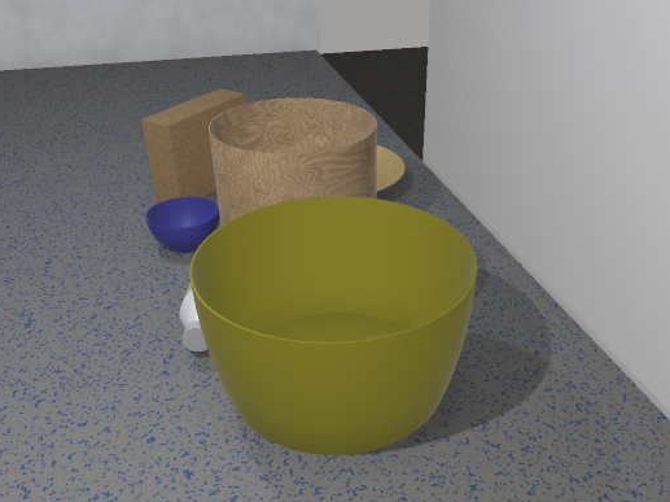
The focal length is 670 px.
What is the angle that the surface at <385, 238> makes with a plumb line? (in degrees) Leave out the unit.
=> 5
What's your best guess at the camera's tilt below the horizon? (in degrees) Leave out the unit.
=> 30
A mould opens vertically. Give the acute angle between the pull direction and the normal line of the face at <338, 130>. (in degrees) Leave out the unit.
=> 90
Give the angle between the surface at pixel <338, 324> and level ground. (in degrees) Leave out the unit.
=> 0
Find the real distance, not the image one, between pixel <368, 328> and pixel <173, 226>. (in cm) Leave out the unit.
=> 35
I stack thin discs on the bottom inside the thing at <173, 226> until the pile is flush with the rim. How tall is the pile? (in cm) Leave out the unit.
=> 4
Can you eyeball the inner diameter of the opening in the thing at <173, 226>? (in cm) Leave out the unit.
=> 9
